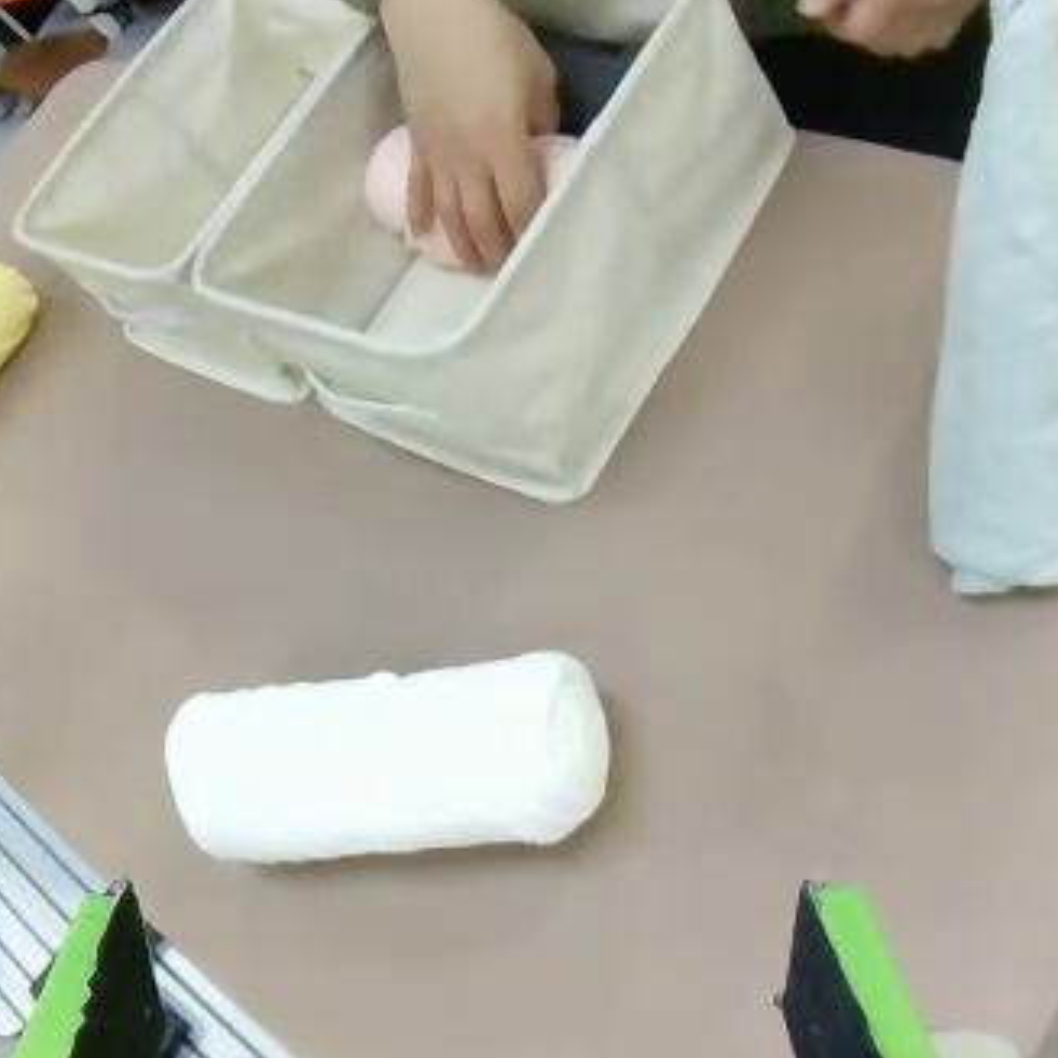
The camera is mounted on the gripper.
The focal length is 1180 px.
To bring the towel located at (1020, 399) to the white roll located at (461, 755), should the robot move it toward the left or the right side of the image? left
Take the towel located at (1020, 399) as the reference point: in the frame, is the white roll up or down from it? down
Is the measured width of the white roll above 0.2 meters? no
